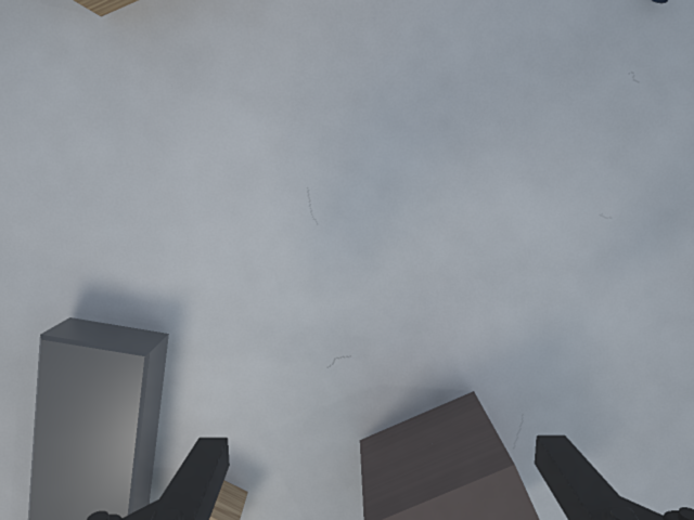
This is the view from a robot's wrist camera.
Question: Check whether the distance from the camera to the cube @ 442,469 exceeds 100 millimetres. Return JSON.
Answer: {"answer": true}

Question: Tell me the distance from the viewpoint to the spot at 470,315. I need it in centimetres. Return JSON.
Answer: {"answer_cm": 21.9}

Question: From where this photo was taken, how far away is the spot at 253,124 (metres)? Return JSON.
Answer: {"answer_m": 0.203}

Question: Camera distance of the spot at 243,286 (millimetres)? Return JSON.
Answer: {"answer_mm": 216}

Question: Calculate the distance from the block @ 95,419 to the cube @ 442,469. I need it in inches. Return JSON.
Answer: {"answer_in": 5.3}

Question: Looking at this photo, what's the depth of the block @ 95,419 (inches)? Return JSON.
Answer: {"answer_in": 7.9}

